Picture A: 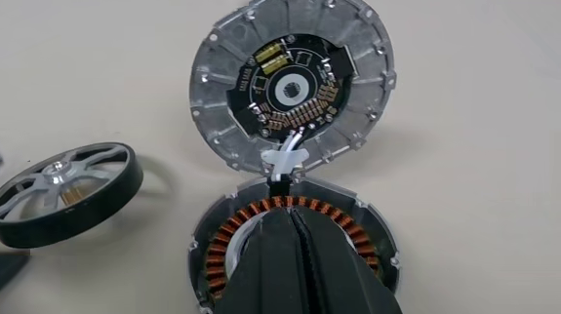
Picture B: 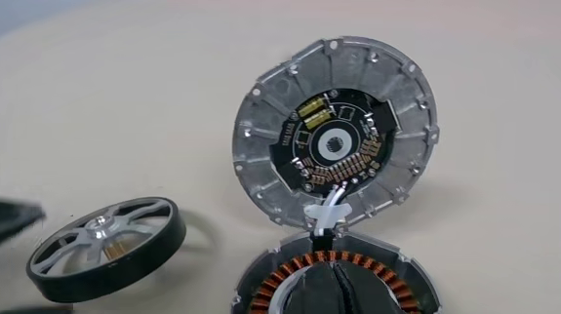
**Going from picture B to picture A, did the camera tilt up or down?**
down

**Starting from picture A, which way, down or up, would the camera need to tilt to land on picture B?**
up

